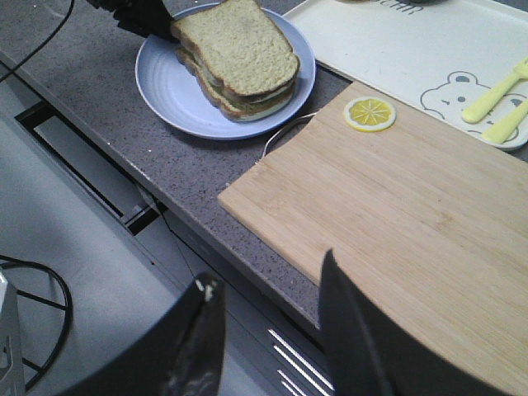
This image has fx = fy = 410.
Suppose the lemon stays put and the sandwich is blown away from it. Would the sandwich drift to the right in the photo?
no
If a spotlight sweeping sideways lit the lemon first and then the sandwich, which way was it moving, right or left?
left
